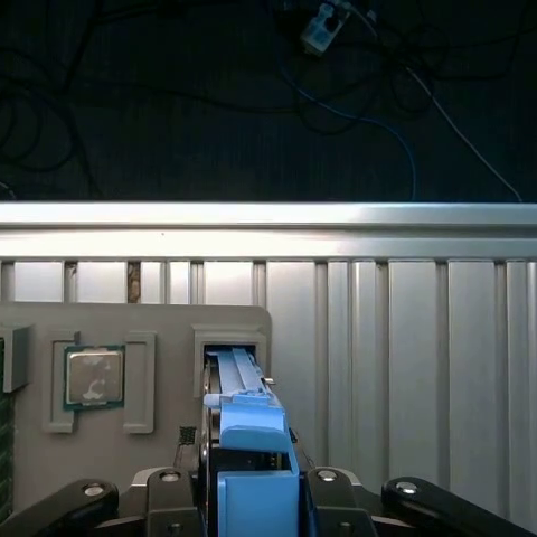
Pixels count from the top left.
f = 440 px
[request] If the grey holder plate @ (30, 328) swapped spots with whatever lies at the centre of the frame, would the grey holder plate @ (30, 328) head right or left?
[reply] right
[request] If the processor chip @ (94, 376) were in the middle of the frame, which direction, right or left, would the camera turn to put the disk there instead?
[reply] right
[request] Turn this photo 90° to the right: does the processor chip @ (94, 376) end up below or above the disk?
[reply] above
